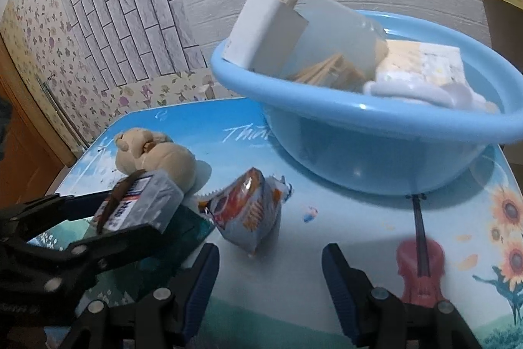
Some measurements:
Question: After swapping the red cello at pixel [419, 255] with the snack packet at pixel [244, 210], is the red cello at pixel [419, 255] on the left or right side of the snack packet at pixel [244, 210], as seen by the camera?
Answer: left

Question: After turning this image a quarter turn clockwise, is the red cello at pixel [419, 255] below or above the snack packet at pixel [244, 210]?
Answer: below

